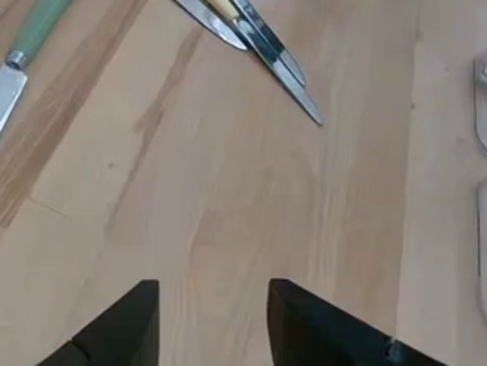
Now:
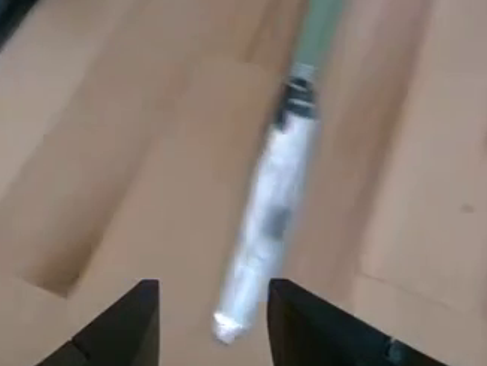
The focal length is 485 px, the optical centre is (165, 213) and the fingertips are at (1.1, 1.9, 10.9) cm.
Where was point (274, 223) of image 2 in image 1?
out of view
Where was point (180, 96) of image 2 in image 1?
out of view
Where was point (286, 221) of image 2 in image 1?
out of view
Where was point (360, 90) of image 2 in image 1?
[57, 80]
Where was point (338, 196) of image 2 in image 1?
[24, 147]
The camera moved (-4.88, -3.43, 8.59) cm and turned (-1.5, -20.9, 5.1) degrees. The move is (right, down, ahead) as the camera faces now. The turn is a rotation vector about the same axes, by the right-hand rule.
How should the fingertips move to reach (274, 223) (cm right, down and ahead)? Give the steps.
Same point in image 1: out of view, so can't triangulate
Depth ≈ 18.5 cm
Right of the camera = (x - centre x) × depth / focal length = (274 - 165) × 18.5 / 485 = 4.2 cm
Down from the camera = (y - centre y) × depth / focal length = (223 - 213) × 18.5 / 485 = 0.4 cm
Offset = (right, down, depth) - fingertips = (4.2, 0.4, 18.5) - (1.1, 1.9, 10.9) = (3.1, -1.5, 7.6) cm
Would the fingertips close on that exact spot? no
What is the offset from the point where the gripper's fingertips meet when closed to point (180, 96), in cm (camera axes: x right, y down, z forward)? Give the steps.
Same point in image 1: out of view, so can't triangulate
Depth ≈ 21.4 cm
Right of the camera = (x - centre x) × depth / focal length = (180 - 165) × 21.4 / 485 = 0.7 cm
Down from the camera = (y - centre y) × depth / focal length = (96 - 213) × 21.4 / 485 = -5.2 cm
Offset = (right, down, depth) - fingertips = (0.7, -5.2, 21.4) - (1.1, 1.9, 10.9) = (-0.4, -7.1, 10.5) cm
Would the fingertips close on that exact spot? no
